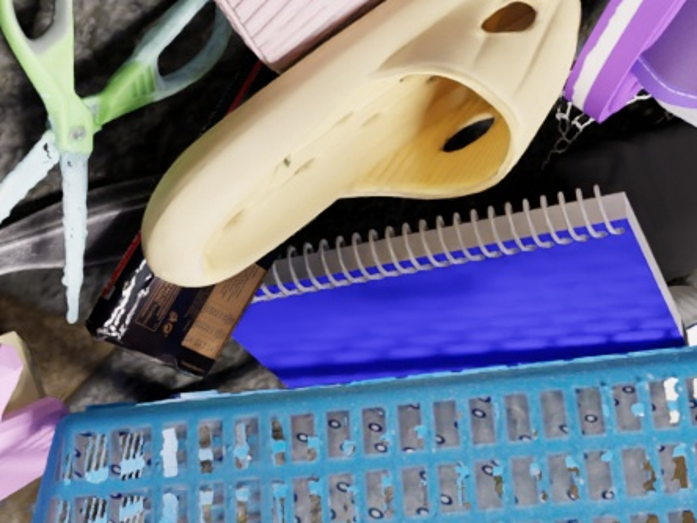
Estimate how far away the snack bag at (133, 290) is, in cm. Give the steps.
Endpoints: (263, 64), (105, 342)
Actual size ≈ 13.9 cm
Size in pixels = √((263 − 105)² + (342 − 64)²) = 320 px
Focal length ≈ 1440 px
Distance from the camera = focal length × actual size ÷ size in pixels = 1440 × 13.9 ÷ 320 = 62.5 cm
